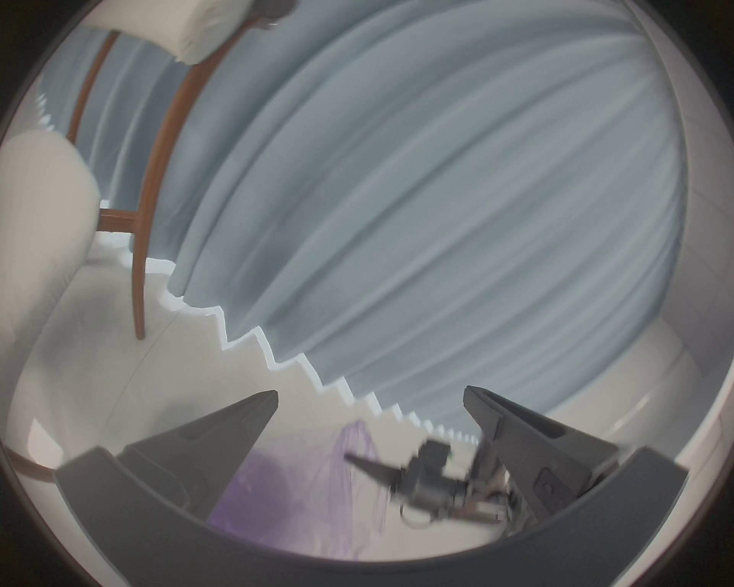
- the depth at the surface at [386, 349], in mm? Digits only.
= 627
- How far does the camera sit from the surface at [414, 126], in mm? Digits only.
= 305
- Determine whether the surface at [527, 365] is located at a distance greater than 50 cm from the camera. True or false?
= True.
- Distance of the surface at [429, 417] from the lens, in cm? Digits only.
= 110.7
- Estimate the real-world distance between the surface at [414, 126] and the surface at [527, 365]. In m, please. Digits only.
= 1.153
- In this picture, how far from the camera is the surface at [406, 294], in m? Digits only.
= 0.596
